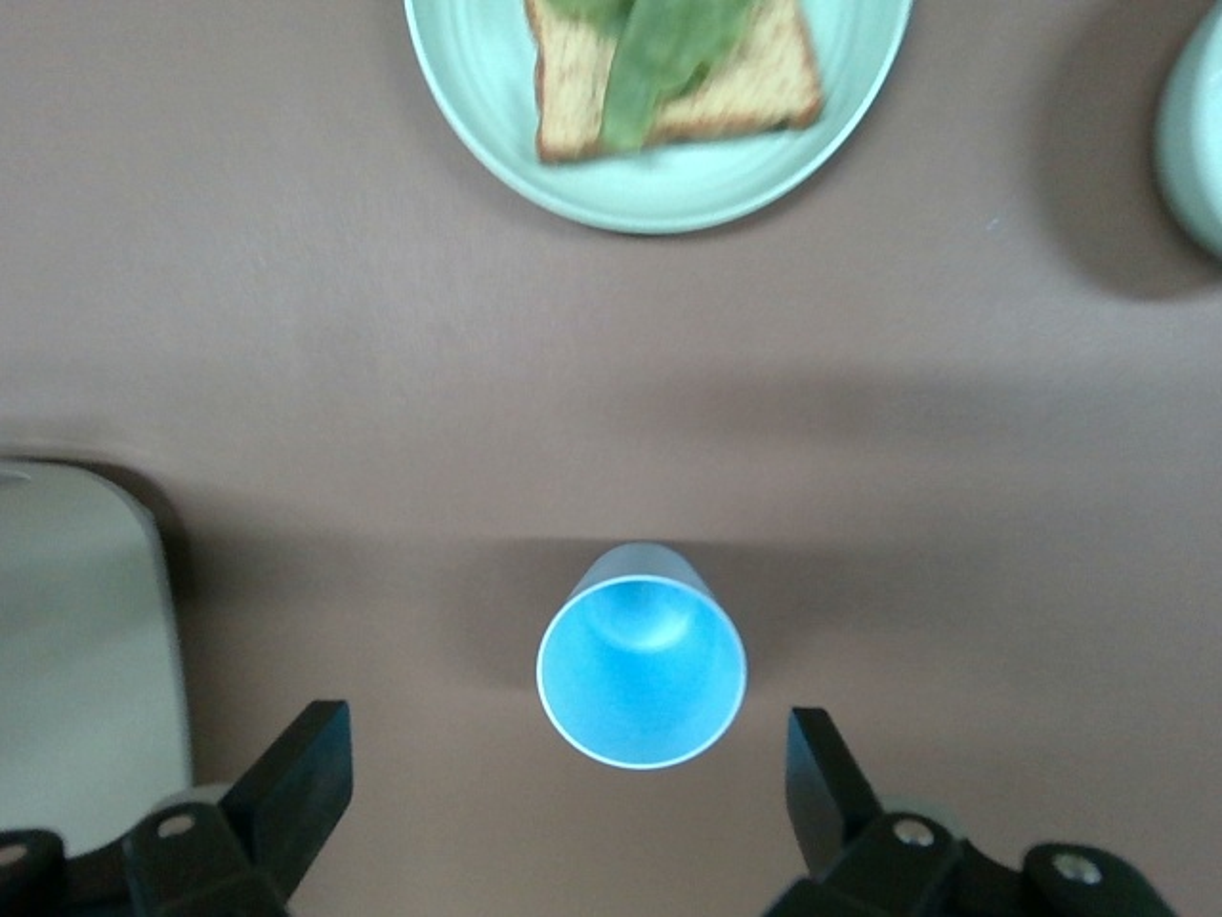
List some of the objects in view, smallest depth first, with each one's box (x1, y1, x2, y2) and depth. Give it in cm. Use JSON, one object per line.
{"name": "green lettuce leaf", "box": [600, 0, 756, 153], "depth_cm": 27.7}
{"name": "bread slice", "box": [525, 0, 823, 162], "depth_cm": 29.2}
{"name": "pale green tray", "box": [0, 462, 191, 856], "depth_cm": 29.6}
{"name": "light green plate", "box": [405, 0, 913, 233], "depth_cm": 30.6}
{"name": "blue plastic cup", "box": [537, 543, 747, 770], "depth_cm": 34.7}

